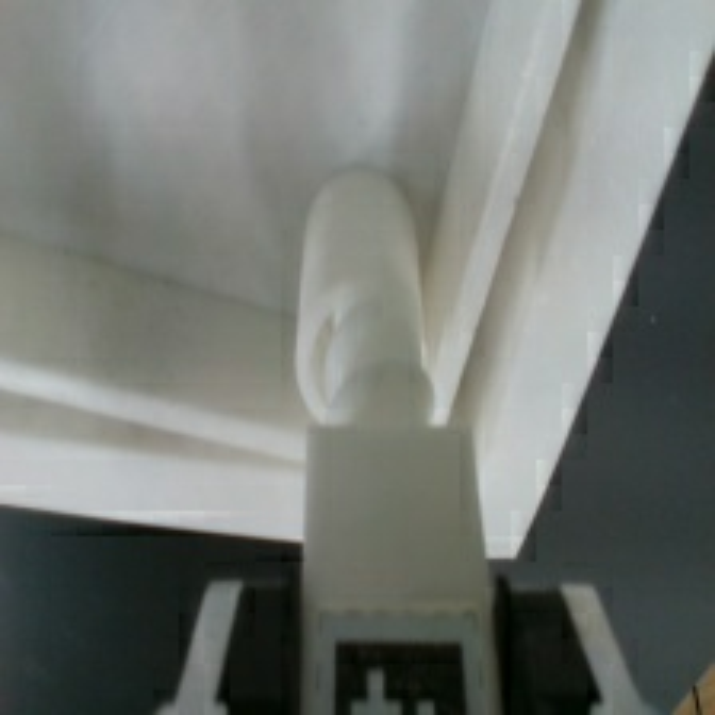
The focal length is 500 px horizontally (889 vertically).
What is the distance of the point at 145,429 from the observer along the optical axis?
0.468ft

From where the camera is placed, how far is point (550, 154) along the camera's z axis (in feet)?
0.338

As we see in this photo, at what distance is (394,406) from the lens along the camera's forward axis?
3.39 inches

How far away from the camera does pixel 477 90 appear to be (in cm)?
12.2

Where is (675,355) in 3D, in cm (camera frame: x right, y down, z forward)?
(10.3, 0.1, 16.6)

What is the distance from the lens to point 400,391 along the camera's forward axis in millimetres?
87

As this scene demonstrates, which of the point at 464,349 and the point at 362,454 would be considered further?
the point at 464,349

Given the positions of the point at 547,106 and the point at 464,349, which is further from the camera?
the point at 464,349

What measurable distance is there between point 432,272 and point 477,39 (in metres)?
0.036

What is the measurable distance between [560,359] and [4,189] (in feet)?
0.489

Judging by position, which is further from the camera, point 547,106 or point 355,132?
point 355,132

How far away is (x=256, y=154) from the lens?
5.28 inches

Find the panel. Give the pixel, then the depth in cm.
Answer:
[193, 288], 15.1 cm

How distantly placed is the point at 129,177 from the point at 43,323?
0.103ft

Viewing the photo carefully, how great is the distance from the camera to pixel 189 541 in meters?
0.213

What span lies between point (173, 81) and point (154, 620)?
6.61 inches

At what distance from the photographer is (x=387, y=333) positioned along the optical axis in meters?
0.091

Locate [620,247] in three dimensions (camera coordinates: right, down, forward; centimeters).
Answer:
(5.7, -1.3, 11.1)
